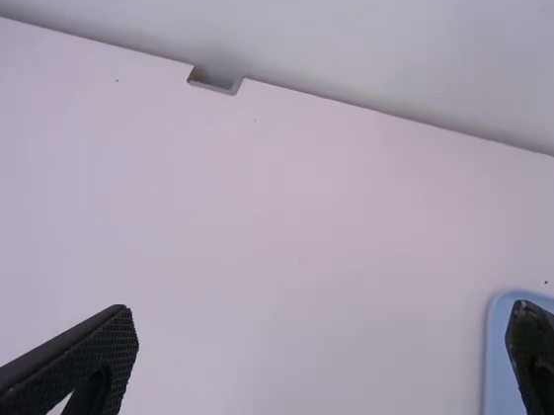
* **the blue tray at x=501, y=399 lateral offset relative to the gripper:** 15.9 cm right.
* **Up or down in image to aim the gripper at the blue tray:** Down.
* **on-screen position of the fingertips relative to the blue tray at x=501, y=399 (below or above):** Above.
